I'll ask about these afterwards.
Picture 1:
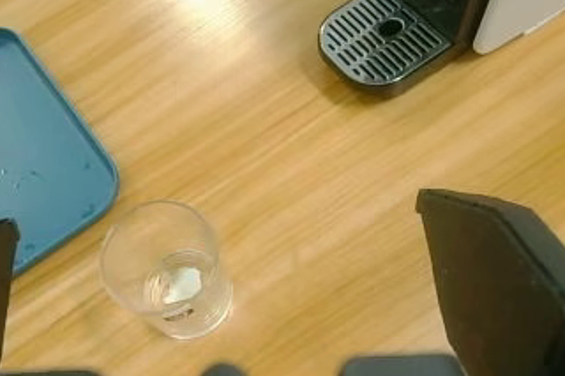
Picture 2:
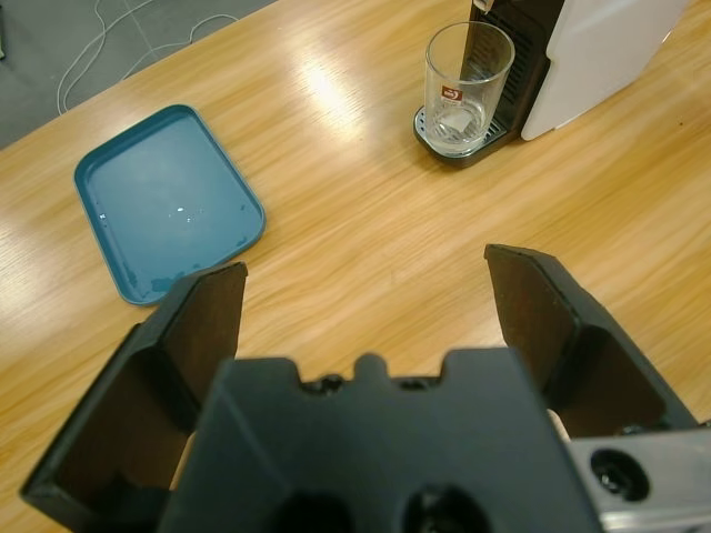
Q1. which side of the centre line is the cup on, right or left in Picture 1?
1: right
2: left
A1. 2: left

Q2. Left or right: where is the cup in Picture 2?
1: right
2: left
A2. 1: right

